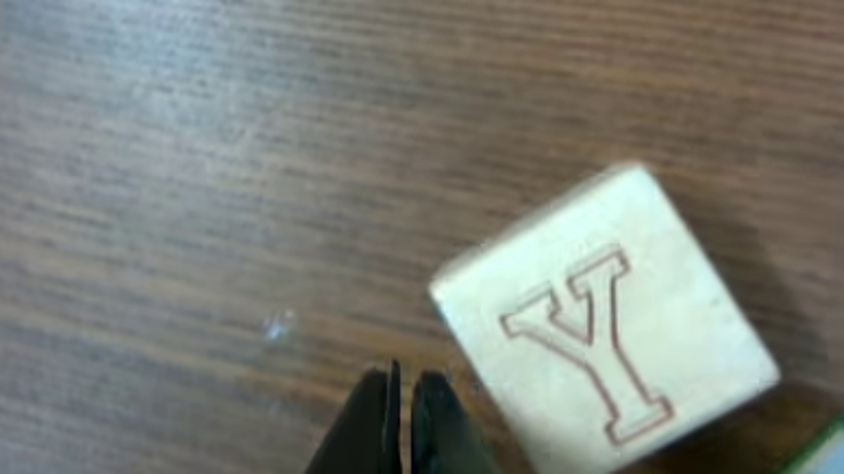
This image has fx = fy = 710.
<question>What's the grasp width for the cube at (597,322)? Give it in inches.</question>
<answer>1.2 in</answer>
<question>From where this photo was taken, how far away is the cube at (597,322)? Give it in inches.</question>
<answer>3.3 in</answer>
